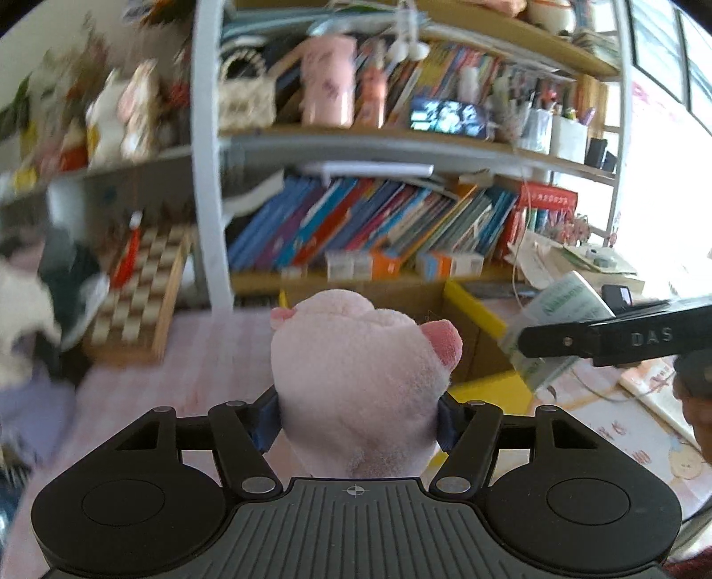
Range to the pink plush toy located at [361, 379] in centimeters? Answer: About 10.9 cm
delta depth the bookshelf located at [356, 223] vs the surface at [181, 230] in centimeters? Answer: About 9.6 cm
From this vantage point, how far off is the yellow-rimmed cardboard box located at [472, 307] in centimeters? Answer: About 40.9 cm
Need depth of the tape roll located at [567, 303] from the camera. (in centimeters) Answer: About 17.3 cm
